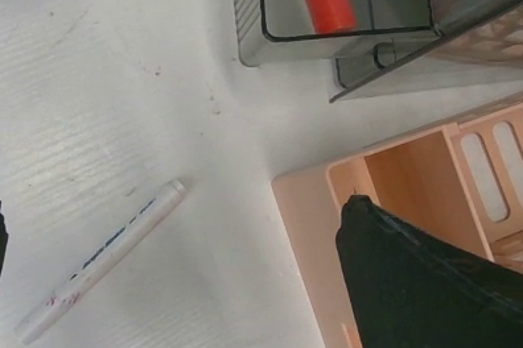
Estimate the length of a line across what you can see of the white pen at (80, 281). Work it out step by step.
Actual size ≈ 12.2 cm
Opposite edges: (21, 338), (181, 185)
Apparent size = sqrt((181 - 21)^2 + (338 - 185)^2) = 221 px
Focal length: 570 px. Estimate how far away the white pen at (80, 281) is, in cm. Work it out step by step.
Distance = focal length * actual size / apparent size = 570 * 12.2 / 221 = 31.5 cm
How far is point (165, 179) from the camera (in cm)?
33.6
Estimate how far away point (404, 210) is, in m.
0.321
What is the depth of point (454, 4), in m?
0.236
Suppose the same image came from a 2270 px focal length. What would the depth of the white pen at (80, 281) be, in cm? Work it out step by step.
Distance = focal length * actual size / apparent size = 2270 * 12.2 / 221 = 125.3 cm
